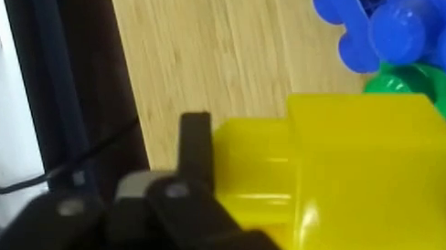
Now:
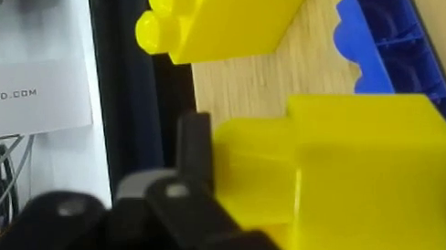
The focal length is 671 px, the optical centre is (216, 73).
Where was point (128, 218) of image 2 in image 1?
on the gripper
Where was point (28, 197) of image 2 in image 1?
out of view
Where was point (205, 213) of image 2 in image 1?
on the gripper
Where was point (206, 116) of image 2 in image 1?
on the gripper
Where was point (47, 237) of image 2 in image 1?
on the gripper
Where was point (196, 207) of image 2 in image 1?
on the gripper
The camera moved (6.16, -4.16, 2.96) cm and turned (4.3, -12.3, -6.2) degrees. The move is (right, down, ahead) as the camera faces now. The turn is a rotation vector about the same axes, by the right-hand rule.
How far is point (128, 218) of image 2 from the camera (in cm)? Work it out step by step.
Same point in image 1: it moves with the camera, so can't triangulate
Depth ≈ 12.1 cm
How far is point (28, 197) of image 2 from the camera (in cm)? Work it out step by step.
Same point in image 1: out of view, so can't triangulate
Depth ≈ 103.3 cm
